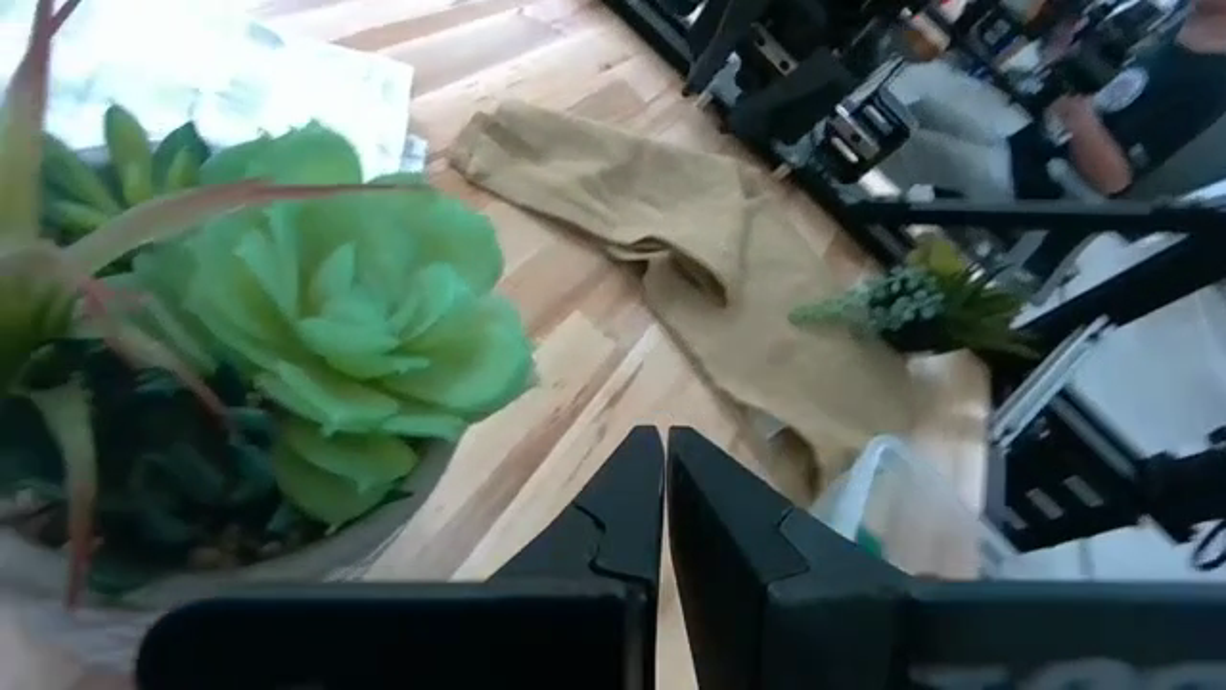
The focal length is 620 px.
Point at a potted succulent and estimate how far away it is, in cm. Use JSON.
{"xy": [933, 307], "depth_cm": 52.1}
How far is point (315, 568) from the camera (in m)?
0.141
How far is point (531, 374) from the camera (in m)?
0.165
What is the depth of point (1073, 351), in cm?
58.9
